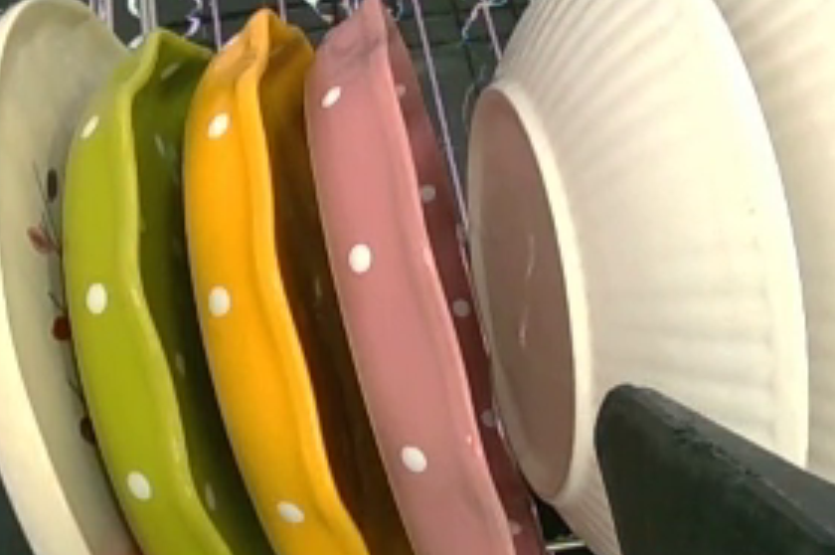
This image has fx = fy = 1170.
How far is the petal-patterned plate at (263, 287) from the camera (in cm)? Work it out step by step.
Physical span ≈ 3.3 cm
Edges: (209, 366), (340, 335)
Span in the image = sqrt((340 - 209)^2 + (366 - 335)^2) = 135 px
Distance = focal length * physical span / span in the image = 1170 * 3.3 / 135 = 28.6 cm
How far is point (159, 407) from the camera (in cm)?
26.2
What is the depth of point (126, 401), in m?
0.265
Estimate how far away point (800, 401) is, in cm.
24.8
